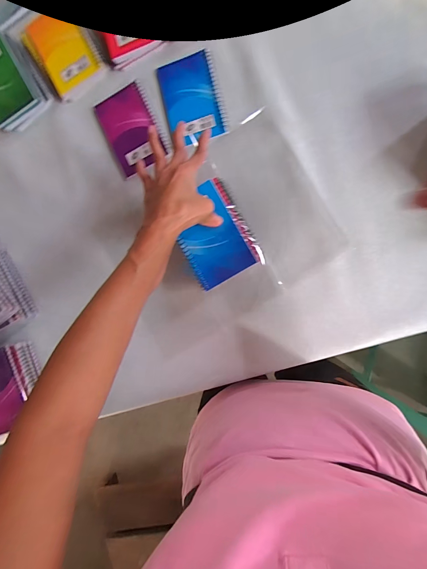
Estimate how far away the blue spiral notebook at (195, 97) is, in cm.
44.8
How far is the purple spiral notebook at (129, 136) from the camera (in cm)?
46.7
